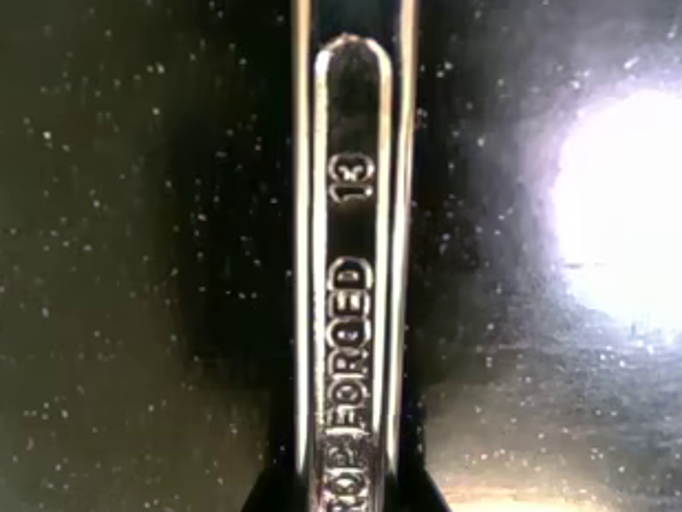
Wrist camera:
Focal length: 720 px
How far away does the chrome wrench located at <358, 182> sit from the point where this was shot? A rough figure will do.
about 8 cm
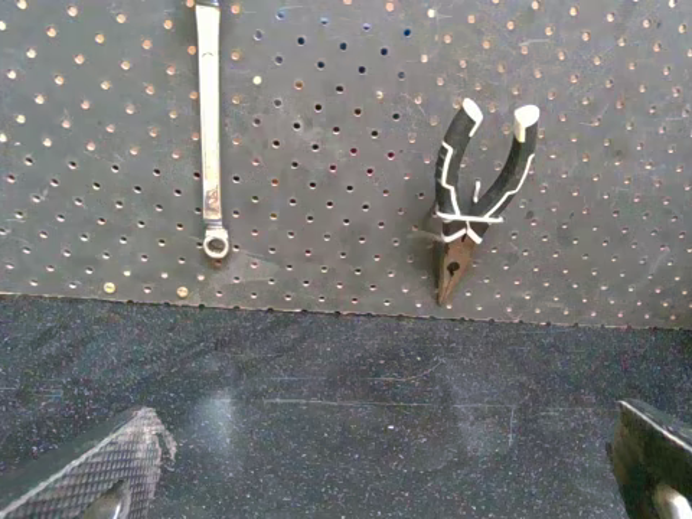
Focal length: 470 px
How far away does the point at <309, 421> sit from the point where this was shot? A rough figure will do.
about 28 cm
